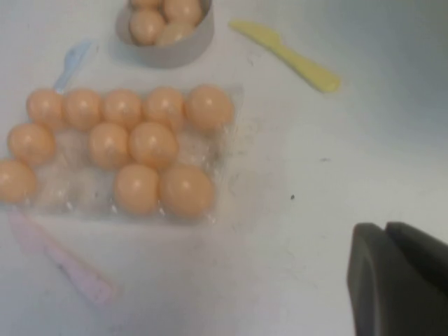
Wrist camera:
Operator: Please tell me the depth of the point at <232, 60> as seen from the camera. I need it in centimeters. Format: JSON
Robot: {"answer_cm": 48.7}
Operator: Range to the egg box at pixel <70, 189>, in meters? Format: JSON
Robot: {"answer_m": 0.435}
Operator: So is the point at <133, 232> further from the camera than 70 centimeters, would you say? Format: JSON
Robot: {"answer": false}
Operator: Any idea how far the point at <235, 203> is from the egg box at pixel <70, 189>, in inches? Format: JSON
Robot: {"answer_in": 6.9}
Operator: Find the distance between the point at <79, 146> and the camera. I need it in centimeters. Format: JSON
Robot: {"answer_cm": 45.0}
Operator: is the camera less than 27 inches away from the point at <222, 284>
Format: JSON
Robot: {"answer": true}
